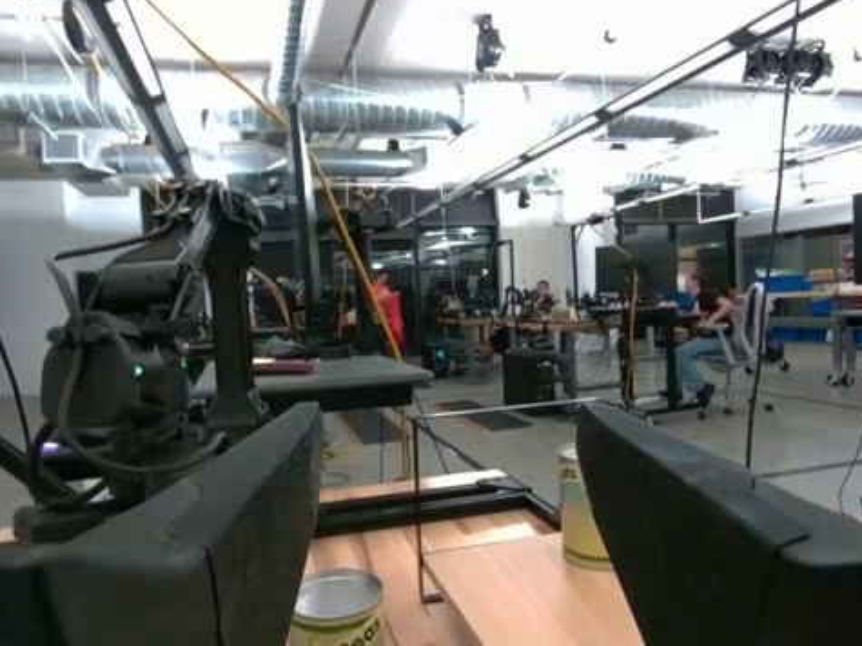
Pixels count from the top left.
With respect to the fingers, the can near (340, 619) is located on the left.
In the gripper's forward direction, the gap from the tips to the can near (340, 619) measures 18.4 centimeters.
